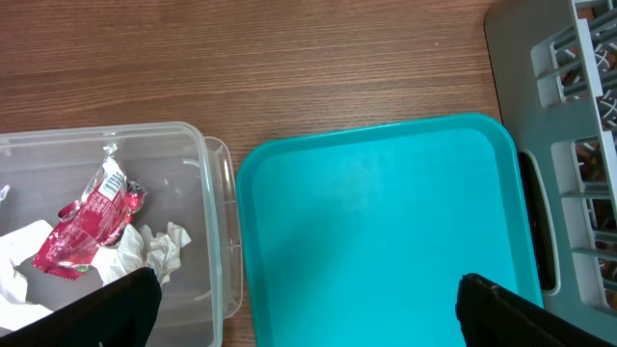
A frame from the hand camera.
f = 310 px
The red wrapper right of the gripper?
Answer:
nope
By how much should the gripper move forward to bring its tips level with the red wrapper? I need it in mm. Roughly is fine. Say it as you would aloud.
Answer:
one hundred seventy-seven millimetres
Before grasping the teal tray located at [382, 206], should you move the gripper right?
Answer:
yep
